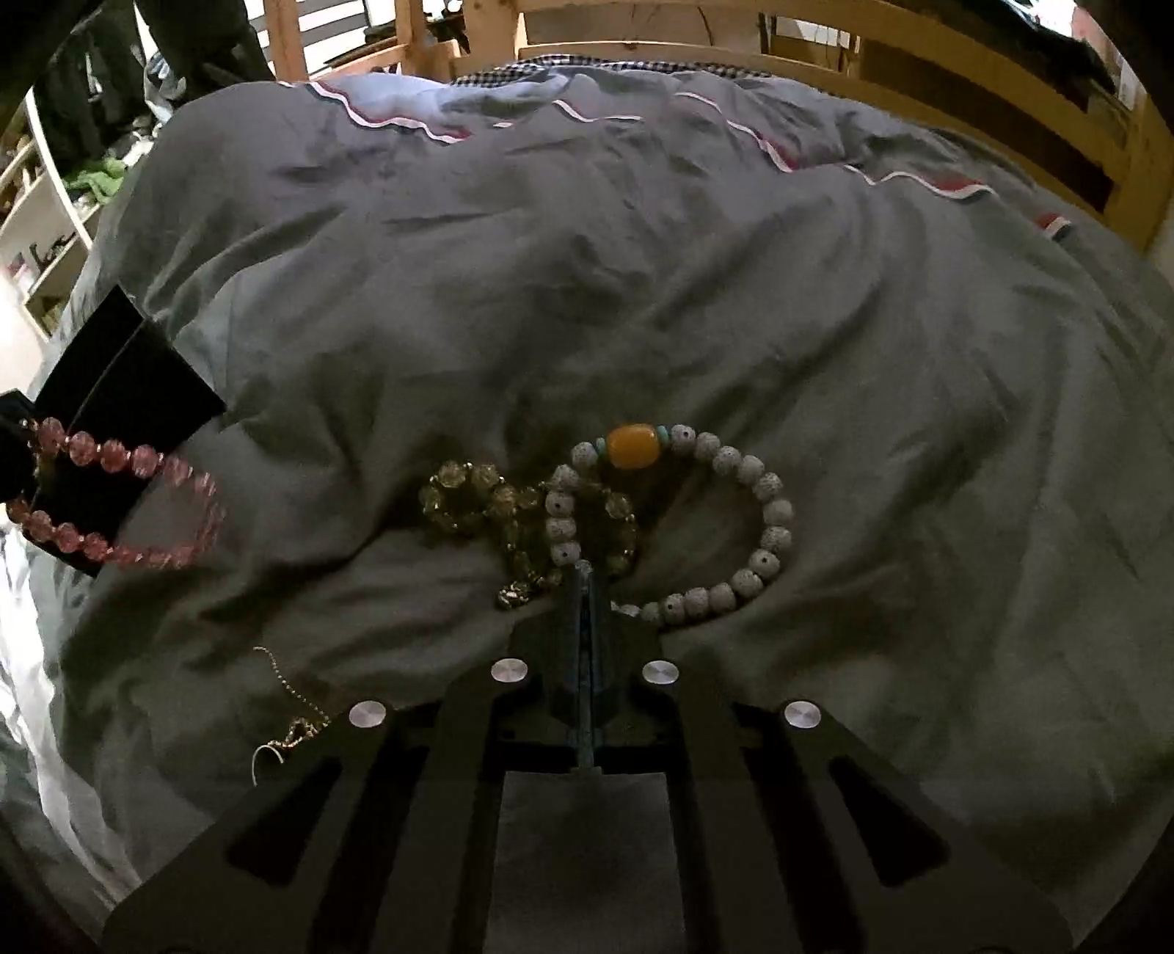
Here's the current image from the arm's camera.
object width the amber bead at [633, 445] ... 15 millimetres
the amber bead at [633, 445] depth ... 125 millimetres
